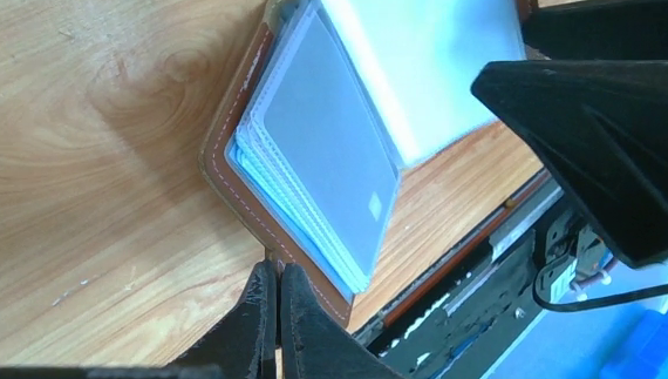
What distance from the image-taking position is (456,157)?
27.8 cm

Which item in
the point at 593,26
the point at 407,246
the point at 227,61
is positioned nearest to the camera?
the point at 227,61

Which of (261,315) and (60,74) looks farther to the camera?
(60,74)

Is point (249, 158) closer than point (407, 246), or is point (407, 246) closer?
point (249, 158)

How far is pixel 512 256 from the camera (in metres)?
0.371

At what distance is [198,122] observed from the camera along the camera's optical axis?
0.542 ft

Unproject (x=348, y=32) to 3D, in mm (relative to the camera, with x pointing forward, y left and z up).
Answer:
(179, -5, 54)

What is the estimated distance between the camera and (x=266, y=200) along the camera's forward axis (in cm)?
15.1

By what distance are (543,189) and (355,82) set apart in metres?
0.233

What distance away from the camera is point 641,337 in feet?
2.248

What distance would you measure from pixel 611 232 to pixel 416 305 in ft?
0.519

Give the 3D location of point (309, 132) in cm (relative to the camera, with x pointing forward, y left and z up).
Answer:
(16.3, 0.8, 1.8)

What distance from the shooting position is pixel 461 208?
0.980 ft

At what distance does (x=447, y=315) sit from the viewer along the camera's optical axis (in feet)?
1.096

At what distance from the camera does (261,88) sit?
144mm

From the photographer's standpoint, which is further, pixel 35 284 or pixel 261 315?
pixel 35 284

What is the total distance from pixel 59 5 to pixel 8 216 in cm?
5.9

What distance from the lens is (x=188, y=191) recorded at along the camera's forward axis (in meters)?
0.171

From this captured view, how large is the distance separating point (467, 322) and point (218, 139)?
27.3 centimetres

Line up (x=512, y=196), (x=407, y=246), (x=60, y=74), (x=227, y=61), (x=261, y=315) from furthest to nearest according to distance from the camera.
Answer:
1. (x=512, y=196)
2. (x=407, y=246)
3. (x=227, y=61)
4. (x=60, y=74)
5. (x=261, y=315)

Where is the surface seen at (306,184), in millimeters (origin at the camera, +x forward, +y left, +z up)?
(162, 9, 1)

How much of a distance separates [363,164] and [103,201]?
0.094 meters

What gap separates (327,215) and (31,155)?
3.64 inches
